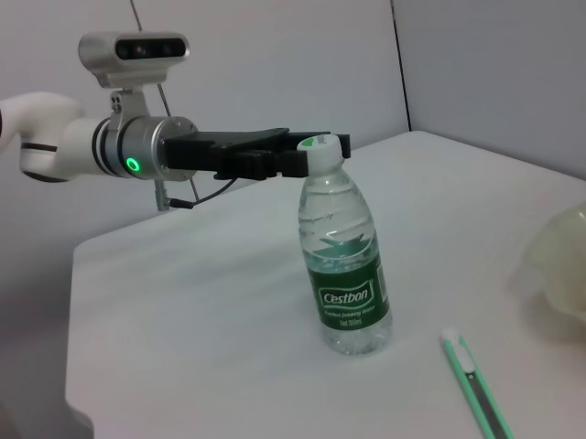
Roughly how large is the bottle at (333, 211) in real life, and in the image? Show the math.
Real size ≈ 17.4 cm
Opposite edges: (319, 135), (359, 353)
Size in the image = √((359 - 319)² + (353 - 135)²) = 222 px
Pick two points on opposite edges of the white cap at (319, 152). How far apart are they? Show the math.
Real size ≈ 2.6 cm
Opposite edges: (307, 158), (340, 145)
Size in the image = √((340 - 307)² + (158 - 145)²) = 35 px
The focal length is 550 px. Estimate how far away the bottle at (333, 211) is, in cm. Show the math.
Distance from the camera = focal length · real size / size in the image = 550 · 17.4 / 222 = 43.1 cm
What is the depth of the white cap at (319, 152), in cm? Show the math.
Distance from the camera = focal length · real size / size in the image = 550 · 2.6 / 35 = 40.9 cm
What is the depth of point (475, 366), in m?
0.409
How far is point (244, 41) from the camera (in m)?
0.820
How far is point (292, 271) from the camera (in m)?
0.607
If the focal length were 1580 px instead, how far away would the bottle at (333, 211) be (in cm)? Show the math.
Distance from the camera = focal length · real size / size in the image = 1580 · 17.4 / 222 = 123.8 cm
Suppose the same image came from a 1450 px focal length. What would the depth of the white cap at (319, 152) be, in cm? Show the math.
Distance from the camera = focal length · real size / size in the image = 1450 · 2.6 / 35 = 107.7 cm
